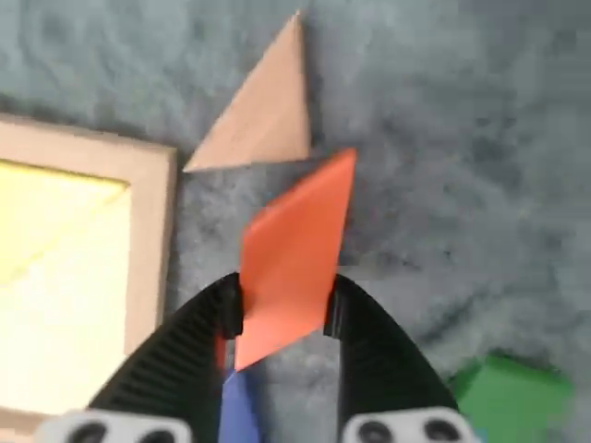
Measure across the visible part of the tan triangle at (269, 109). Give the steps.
True size ≈ 2.2 cm
Opposite edges: (239, 89), (310, 138)
Size in the image = √((310 - 239)² + (138 - 89)²) = 86 px
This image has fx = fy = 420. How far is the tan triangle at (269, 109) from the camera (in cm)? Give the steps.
Depth = focal length × true size / size in the image = 420 × 2.2 / 86 = 10.7 cm
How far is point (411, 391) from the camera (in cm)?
8.2
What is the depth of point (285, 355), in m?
0.143
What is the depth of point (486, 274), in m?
0.127
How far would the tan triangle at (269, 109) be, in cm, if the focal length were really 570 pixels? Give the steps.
Depth = focal length × true size / size in the image = 570 × 2.2 / 86 = 14.6 cm
